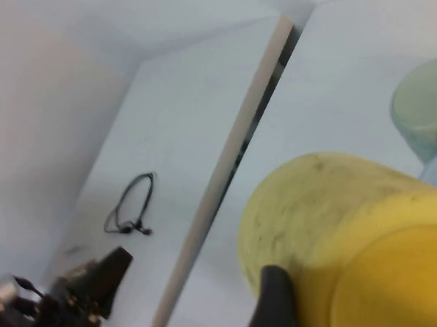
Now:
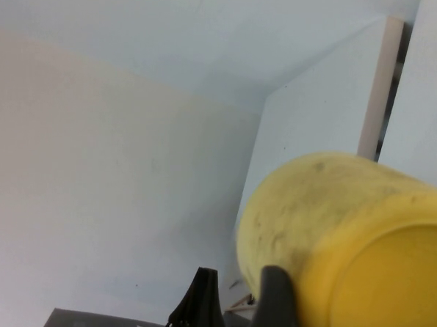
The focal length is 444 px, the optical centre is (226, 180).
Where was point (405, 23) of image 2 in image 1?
[294, 27]
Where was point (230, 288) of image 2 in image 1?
[68, 254]
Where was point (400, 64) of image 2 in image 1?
[281, 65]
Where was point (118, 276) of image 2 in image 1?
out of view
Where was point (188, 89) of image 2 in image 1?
[57, 33]
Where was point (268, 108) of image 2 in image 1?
[143, 76]
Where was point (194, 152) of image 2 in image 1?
[50, 102]
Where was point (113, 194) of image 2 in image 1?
out of view
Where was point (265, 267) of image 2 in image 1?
on the gripper
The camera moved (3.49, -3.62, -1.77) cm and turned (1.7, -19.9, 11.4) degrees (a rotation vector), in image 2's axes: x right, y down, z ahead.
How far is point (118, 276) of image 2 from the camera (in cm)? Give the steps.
Same point in image 1: out of view, so can't triangulate
Depth ~ 139.1 cm
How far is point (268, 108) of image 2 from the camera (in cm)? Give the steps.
Same point in image 1: (143, 76)
Lens distortion: small
With the camera's turn undone = (143, 76) rotated by (-1.7, 19.9, -11.4) degrees = (280, 94)
Parallax in y = 94 - 108 = -14 px
Pixels from centre = 94 - 180 = -86 px
Depth = (focal length * move down - pixels from centre * move ahead) / parallax = (444 * (-3.62) - (-86) * (-1.77)) / (-14) = (-1607.28 - 152.22) / (-14) = -1759.5 / (-14) = 125.7 cm
